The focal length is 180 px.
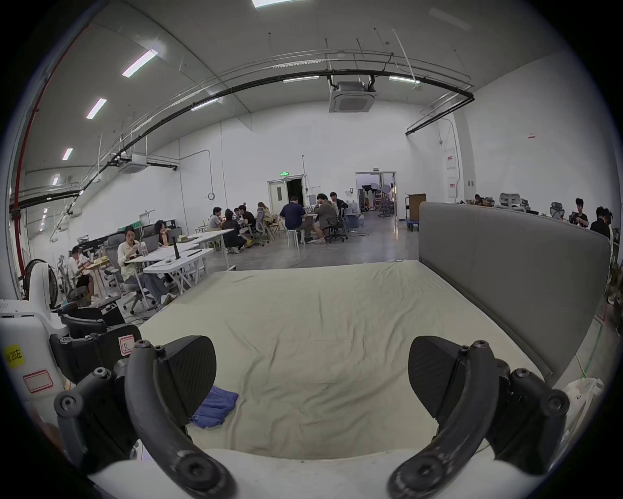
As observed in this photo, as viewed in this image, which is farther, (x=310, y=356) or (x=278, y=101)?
(x=278, y=101)

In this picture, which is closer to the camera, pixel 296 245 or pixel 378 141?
pixel 296 245

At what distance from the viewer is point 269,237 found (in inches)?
226.49

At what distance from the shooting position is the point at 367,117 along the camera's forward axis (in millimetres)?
6007

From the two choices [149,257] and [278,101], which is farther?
[278,101]

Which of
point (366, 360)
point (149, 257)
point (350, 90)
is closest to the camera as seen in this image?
point (366, 360)

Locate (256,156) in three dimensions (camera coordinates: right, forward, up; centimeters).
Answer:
(-221.9, 669.6, 377.2)

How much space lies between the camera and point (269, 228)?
569.2 cm

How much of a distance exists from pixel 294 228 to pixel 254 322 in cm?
358.2

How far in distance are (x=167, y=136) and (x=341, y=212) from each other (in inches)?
340.14

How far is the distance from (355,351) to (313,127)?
7.697 metres

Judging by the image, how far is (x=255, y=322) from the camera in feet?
2.896

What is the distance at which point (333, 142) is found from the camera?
641.8 centimetres

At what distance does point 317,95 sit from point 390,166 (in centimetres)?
400.0

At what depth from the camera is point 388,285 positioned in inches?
43.54

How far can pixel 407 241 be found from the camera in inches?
160.45

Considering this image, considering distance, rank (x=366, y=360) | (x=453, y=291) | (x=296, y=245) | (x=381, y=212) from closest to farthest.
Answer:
(x=366, y=360) < (x=453, y=291) < (x=296, y=245) < (x=381, y=212)

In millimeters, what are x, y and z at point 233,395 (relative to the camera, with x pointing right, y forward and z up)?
(-259, 449, -481)

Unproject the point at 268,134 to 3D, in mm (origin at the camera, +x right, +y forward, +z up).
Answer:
(-1725, 6422, 4664)

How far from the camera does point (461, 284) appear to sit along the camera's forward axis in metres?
0.851

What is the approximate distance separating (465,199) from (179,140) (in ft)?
42.287

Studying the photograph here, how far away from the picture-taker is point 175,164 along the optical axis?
265.45 inches

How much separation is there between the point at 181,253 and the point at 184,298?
0.636 metres
